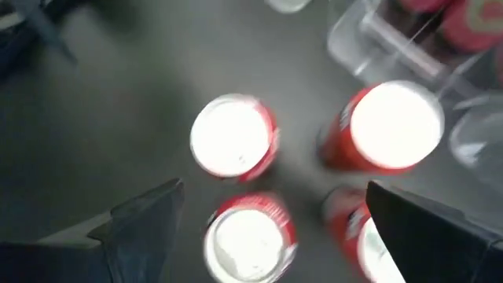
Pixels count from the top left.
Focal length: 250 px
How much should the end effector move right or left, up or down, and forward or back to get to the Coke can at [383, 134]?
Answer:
Right 74 millimeters; up 4 millimeters; forward 60 millimeters
